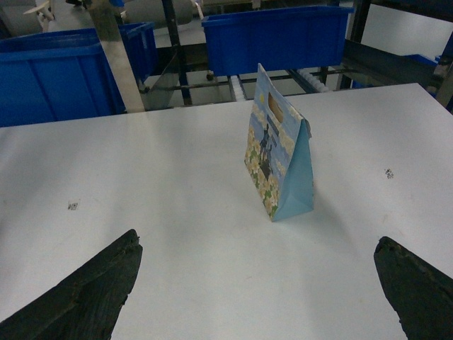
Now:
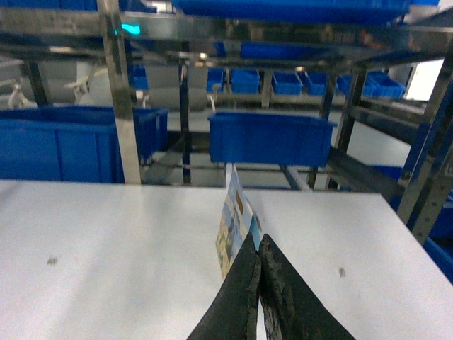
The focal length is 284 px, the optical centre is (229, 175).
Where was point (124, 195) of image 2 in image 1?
[129, 125]
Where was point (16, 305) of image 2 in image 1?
[49, 255]
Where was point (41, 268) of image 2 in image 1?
[63, 214]
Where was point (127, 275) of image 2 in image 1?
[157, 209]
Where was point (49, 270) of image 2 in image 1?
[73, 216]
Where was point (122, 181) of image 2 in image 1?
[123, 111]
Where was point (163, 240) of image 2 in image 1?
[186, 167]
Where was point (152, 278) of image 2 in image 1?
[184, 208]
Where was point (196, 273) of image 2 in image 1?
[231, 197]
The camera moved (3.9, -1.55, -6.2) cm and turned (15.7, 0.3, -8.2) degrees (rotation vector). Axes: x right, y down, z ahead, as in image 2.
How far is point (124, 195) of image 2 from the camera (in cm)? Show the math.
Same point in image 1: (129, 125)
Lens distortion: small
Corrected for the turn = (129, 125) rotated by (-15.7, -0.3, 8.2) degrees = (132, 189)
Disparity in x = 132 − 124 = 8 px, too small to triangulate
Depth ≈ 61.2 cm
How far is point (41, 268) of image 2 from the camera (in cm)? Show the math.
Same point in image 1: (63, 214)
Lens distortion: small
Corrected for the turn = (63, 214) rotated by (-15.7, -0.3, 8.2) degrees = (40, 272)
Disparity in y = 272 − 268 = 4 px, too small to triangulate
Depth ≈ 43.6 cm
